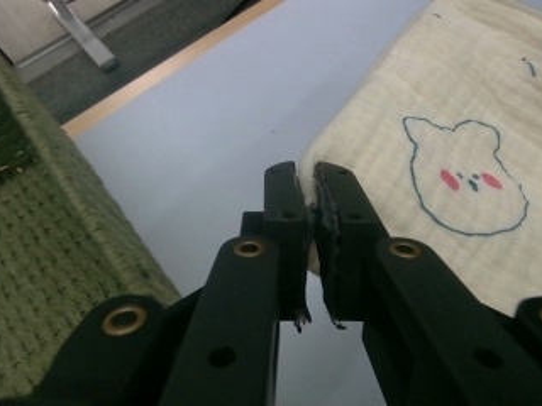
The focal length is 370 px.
The point at (63, 274) lies at roughly twenty-eight centimetres from the camera.
The distance between the lens and the point at (243, 141) is thirty-two centimetres.
Of the point at (168, 73) and the point at (78, 249), the shallower in depth is the point at (78, 249).
